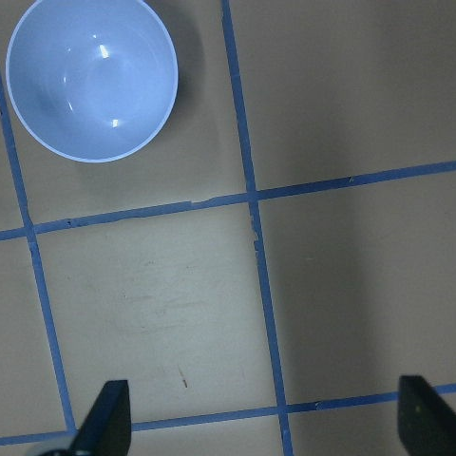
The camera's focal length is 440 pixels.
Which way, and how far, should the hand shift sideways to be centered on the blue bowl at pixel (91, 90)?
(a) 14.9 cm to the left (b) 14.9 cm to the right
a

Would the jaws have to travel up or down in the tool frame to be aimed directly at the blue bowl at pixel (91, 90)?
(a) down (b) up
b

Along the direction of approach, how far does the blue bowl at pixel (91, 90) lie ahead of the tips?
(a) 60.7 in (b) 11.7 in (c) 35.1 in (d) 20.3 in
b

